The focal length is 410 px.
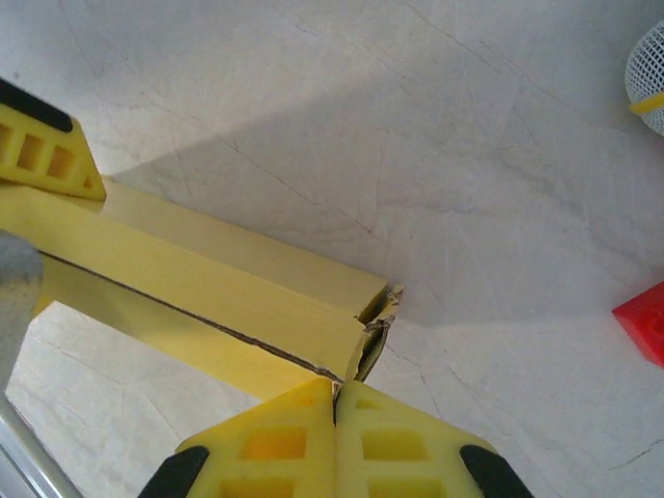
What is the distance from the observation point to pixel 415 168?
0.229 meters

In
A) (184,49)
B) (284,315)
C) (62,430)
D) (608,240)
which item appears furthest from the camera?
(62,430)

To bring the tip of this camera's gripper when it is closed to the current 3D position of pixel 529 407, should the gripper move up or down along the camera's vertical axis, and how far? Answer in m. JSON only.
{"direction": "down", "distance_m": 0.052}

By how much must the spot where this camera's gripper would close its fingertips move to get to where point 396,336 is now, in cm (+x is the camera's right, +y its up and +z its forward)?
(3.9, -1.5, 14.3)

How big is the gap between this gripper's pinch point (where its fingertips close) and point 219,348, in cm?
2.9

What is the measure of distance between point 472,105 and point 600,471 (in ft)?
0.687

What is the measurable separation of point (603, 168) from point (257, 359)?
8.23 inches

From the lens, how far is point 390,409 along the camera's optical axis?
2.98 inches

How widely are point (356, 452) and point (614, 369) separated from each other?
0.213 meters

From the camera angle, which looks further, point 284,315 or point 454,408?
point 454,408

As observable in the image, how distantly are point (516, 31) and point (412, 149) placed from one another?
8.1cm

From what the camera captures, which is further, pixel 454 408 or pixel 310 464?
pixel 454 408

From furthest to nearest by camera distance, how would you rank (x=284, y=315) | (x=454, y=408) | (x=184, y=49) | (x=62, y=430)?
(x=62, y=430) > (x=184, y=49) > (x=454, y=408) > (x=284, y=315)

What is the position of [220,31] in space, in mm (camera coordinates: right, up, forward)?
(-65, 134, 248)

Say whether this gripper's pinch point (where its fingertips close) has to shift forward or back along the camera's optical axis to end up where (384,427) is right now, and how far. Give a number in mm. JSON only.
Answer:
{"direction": "back", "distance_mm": 22}

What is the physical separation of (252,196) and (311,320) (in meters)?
0.169

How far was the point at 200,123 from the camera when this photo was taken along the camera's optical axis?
25.4 cm

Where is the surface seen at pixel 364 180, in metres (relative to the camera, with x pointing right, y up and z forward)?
(0.022, 0.041, 0.235)

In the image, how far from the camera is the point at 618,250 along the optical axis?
0.689ft

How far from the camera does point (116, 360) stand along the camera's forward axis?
276mm

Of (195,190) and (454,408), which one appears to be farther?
(195,190)

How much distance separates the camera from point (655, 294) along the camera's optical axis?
0.658 feet

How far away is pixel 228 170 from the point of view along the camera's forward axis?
0.827 ft

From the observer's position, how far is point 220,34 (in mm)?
248

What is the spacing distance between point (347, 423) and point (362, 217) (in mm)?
174

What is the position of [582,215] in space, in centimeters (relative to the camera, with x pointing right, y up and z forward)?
(13.4, 1.9, 21.3)

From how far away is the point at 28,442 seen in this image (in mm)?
296
